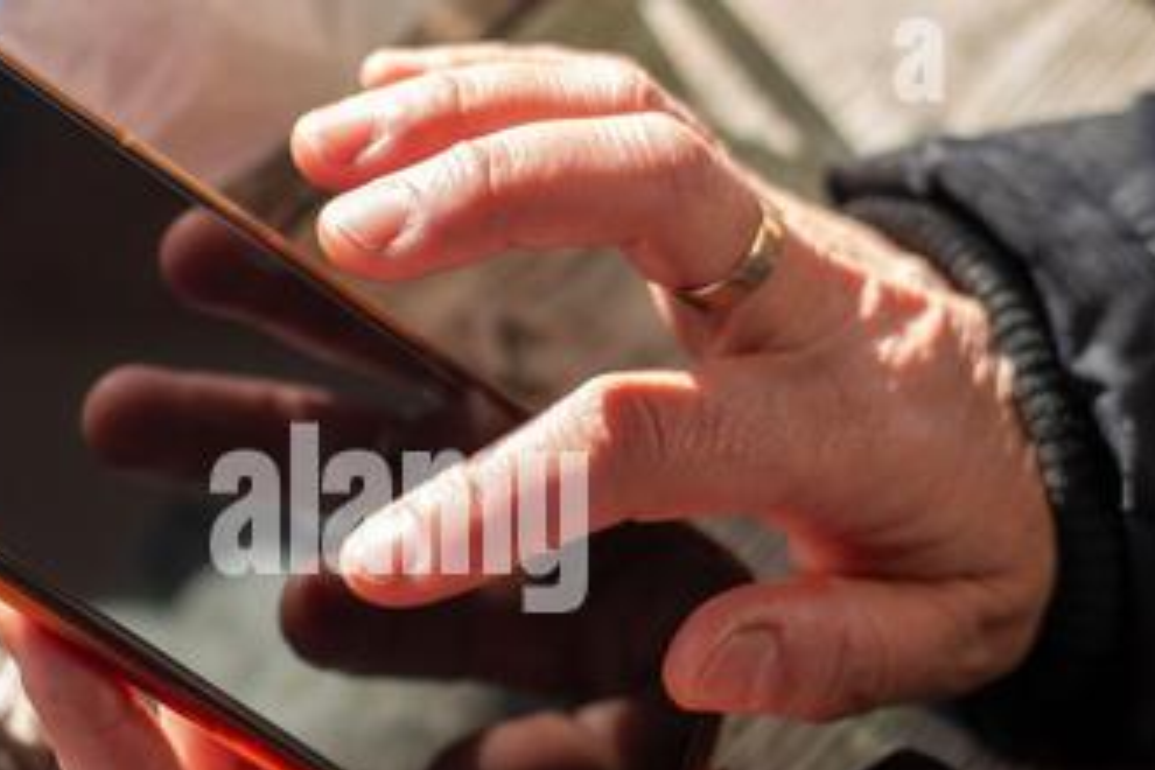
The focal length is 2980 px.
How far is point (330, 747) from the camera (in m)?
0.459
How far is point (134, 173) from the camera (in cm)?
45.8
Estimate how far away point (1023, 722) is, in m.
0.476
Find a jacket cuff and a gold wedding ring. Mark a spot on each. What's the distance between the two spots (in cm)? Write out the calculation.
Jacket cuff: pixel (1069, 484), depth ≈ 47.7 cm
Gold wedding ring: pixel (743, 271), depth ≈ 46.2 cm
Difference across the image ≈ 6.3 cm
Depth difference = 47.7 - 46.2 = 1.5 cm
Distance = sqrt(difference across the image^2 + depth difference^2) = sqrt(6.3^2 + 1.5^2) = 6.5 cm
